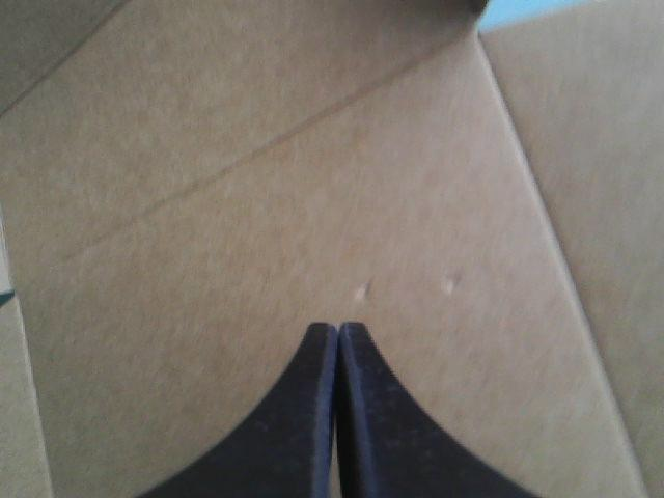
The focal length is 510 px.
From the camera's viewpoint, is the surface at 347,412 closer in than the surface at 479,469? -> No.
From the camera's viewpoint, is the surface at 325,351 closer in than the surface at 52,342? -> Yes.
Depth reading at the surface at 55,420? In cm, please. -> That's 34.1 centimetres.
